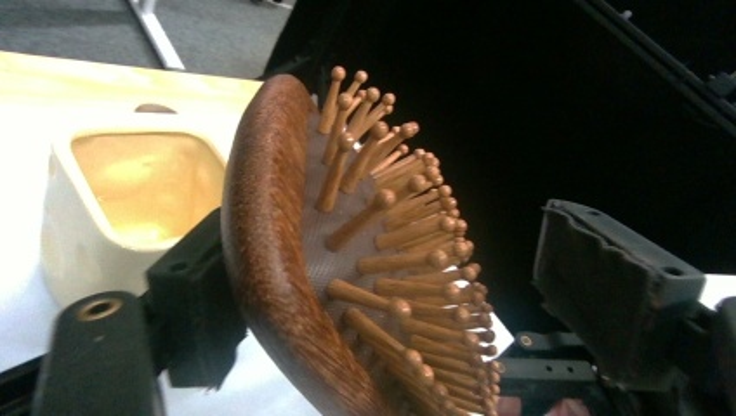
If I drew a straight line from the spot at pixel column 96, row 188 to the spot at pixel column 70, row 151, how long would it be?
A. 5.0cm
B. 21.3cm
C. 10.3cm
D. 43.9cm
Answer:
A.
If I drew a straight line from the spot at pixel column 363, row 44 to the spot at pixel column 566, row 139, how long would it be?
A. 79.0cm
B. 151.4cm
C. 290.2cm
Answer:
A.
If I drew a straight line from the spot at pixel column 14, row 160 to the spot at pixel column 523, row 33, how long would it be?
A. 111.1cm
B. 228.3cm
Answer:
A.
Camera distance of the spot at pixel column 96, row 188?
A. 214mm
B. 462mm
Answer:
A.
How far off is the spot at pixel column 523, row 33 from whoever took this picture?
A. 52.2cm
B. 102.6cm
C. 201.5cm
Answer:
B.
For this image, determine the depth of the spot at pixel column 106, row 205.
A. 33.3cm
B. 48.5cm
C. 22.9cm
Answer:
C.
